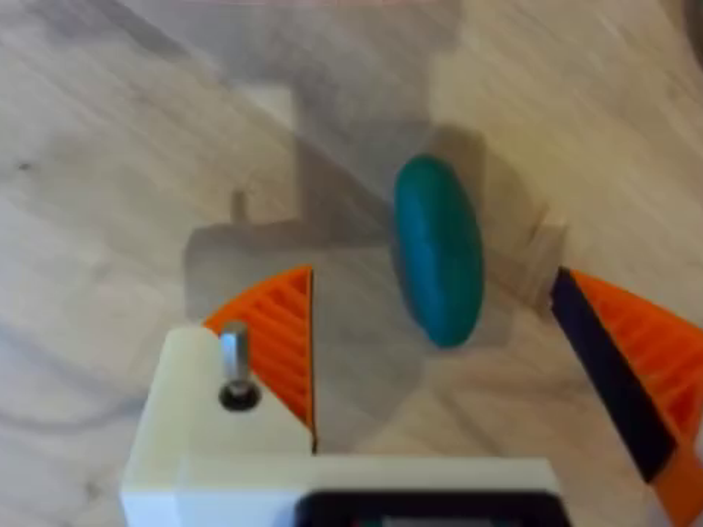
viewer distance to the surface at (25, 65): 8 in
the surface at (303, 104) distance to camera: 9 in
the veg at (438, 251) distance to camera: 9 in
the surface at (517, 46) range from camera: 9 in
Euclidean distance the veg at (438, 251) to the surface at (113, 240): 6 in
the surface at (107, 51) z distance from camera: 8 in
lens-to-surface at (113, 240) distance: 9 in
